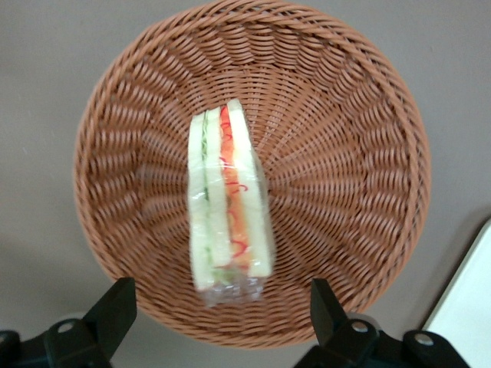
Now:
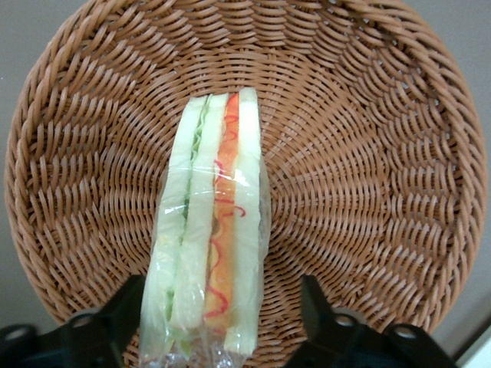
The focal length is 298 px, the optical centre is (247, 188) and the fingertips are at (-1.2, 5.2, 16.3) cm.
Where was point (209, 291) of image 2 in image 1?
[232, 242]
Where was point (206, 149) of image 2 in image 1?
[212, 150]
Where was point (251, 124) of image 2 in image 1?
[239, 126]
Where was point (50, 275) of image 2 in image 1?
[120, 268]
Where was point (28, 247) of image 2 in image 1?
[102, 250]
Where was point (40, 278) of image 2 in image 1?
[114, 271]
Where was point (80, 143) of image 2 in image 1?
[120, 168]
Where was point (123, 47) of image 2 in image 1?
[137, 91]
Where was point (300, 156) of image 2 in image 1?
[284, 141]
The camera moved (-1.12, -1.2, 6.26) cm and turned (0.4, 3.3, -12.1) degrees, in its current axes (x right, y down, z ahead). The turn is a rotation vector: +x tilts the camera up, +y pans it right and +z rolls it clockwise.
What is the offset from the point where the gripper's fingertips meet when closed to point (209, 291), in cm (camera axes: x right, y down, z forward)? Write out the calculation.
In image 1: (232, 242)
Lens distortion: small
Without the rotation = (232, 242) rotated by (-0.4, -3.3, 12.1) degrees = (204, 238)
Parallax in y = 238 - 291 = -53 px
Pixels from centre = 238 - 188 = 50 px
Depth = (focal length · move down - pixels from centre · move ahead) / parallax = (298 · (-1.2) - 50 · 6.26) / (-53) = (-357.6 - 313) / (-53) = -670.6 / (-53) = 12.7 cm
Right of the camera = (x - centre x) · depth / focal length = (209 - 247) · 12.7 / 298 = -1.6 cm
Down from the camera = (y - centre y) · depth / focal length = (291 - 188) · 12.7 / 298 = 4.4 cm
Offset = (right, down, depth) - fingertips = (-1.6, 4.4, 12.7) - (-1.2, 5.2, 16.3) = (-0.4, -0.8, -3.6) cm
Between the fingers? maybe
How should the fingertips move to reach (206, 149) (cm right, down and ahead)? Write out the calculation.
In image 1: (212, 150)
Lens distortion: small
Without the rotation = (212, 150) rotated by (-0.4, -3.3, 12.1) degrees = (203, 143)
Parallax in y = 143 - 149 = -6 px, too small to triangulate
Estimated depth ≈ 16.0 cm
Right of the camera = (x - centre x) · depth / focal length = (206 - 247) · 16.0 / 298 = -2.2 cm
Down from the camera = (y - centre y) · depth / focal length = (149 - 188) · 16.0 / 298 = -2.1 cm
Offset = (right, down, depth) - fingertips = (-2.2, -2.1, 16.0) - (-1.2, 5.2, 16.3) = (-1.0, -7.3, -0.3) cm
Between the fingers? no
